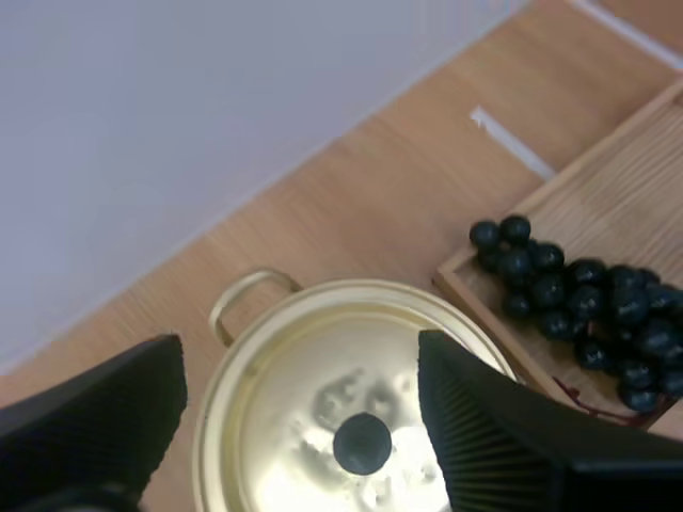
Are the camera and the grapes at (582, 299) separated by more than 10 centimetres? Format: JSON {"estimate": true}
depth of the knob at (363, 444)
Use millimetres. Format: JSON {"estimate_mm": 183}
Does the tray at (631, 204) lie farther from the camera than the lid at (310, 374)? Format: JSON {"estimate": true}
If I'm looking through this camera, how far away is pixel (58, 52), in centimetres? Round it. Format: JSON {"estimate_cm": 18}
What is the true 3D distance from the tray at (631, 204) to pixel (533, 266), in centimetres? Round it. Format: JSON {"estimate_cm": 12}
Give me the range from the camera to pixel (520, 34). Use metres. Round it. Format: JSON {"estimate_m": 0.39}
